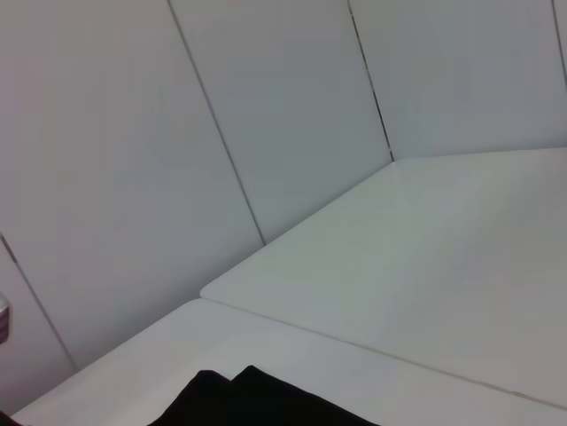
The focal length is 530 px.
the point at (293, 316) camera distance	72.7 centimetres.
camera-nearest of the point at (528, 47) and the point at (379, 113)	The point at (528, 47).
proximity winner the point at (507, 292) vs the point at (16, 232)	The point at (507, 292).
measured distance the point at (379, 113) to the point at (528, 47)	34.3 centimetres.
distance the point at (293, 316) to the point at (267, 27)	54.2 centimetres.
